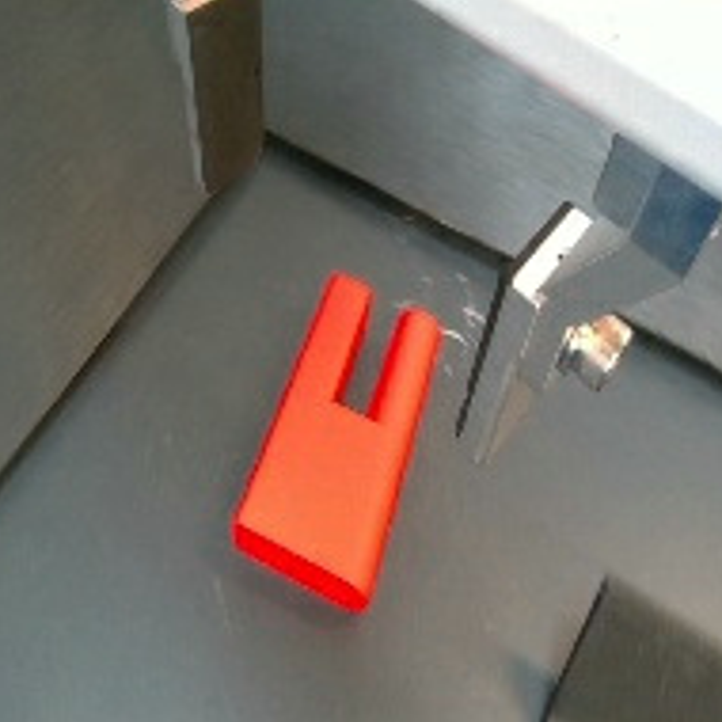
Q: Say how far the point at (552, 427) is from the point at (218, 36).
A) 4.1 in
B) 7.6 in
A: B) 7.6 in
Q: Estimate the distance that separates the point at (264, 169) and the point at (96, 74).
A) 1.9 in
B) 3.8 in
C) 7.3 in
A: B) 3.8 in
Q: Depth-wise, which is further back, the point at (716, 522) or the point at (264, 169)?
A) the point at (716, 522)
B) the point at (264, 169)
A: B) the point at (264, 169)
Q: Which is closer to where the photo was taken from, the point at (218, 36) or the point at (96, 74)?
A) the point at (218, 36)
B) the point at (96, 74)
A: A) the point at (218, 36)
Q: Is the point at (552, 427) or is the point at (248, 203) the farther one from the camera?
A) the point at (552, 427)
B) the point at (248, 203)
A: B) the point at (248, 203)
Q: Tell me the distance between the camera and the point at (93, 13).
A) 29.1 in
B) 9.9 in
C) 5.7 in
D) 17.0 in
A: B) 9.9 in
